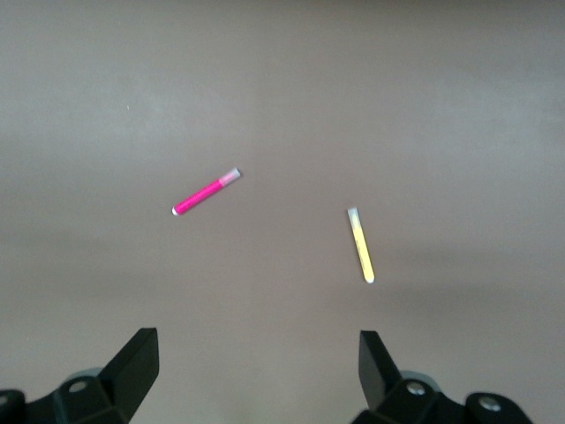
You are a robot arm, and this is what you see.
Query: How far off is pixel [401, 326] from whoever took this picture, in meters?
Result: About 0.615 meters from the camera.
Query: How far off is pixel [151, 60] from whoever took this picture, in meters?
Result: About 0.563 meters from the camera.
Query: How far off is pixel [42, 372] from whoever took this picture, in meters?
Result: About 0.640 meters from the camera.
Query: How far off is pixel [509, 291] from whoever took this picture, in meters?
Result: About 0.603 meters from the camera.
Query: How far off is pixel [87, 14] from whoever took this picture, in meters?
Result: About 0.556 meters from the camera.
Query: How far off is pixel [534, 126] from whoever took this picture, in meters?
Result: About 0.563 meters from the camera.
